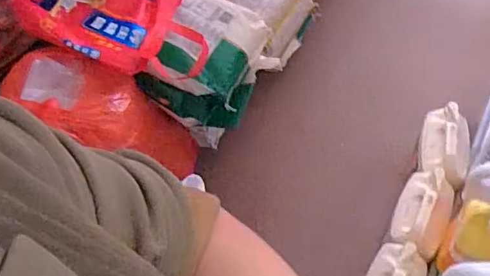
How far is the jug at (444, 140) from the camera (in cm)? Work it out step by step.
Endpoints: (456, 103), (449, 183)
Physical span: about 21.7 cm
Span in pixels = sqrt((456 - 449)^2 + (183 - 103)^2) = 80 px
Focal length: about 490 px
Distance = focal length * physical span / span in pixels = 490 * 21.7 / 80 = 132.9 cm
